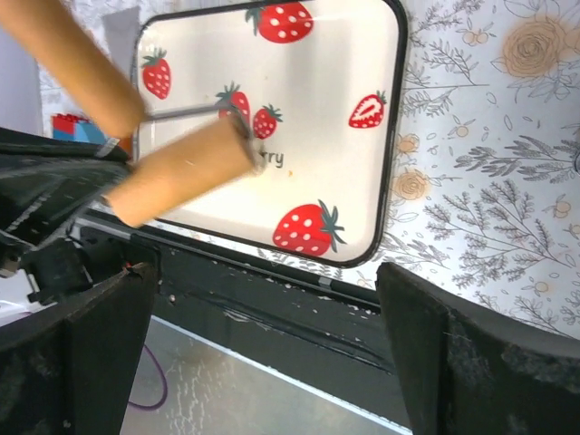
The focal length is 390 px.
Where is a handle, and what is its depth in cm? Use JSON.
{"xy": [38, 22], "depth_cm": 16.1}
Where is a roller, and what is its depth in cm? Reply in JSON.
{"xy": [208, 158], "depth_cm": 23.2}
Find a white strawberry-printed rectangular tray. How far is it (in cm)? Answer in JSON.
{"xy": [294, 59], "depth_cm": 41.1}
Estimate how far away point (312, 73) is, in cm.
40.3
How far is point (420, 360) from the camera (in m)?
0.109
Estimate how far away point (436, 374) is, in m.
0.098
